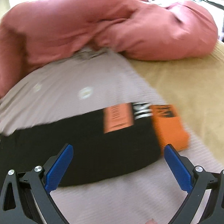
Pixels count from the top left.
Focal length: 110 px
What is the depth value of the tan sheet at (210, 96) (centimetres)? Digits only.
17.9
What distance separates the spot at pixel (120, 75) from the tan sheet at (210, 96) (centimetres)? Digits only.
22.4
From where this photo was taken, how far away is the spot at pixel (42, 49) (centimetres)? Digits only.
32.9
